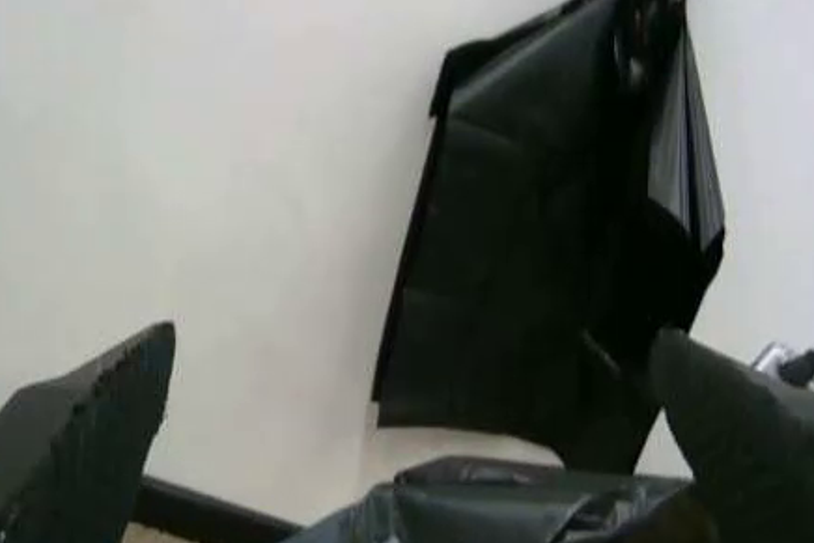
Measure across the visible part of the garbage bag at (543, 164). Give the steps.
True span: about 24.2 cm
Edges: (433, 141), (722, 202)
Span in the image = sqrt((722 - 433)^2 + (202 - 141)^2) = 295 px
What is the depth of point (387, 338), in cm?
58.4
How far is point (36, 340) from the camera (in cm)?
60.9
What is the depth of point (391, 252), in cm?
59.5
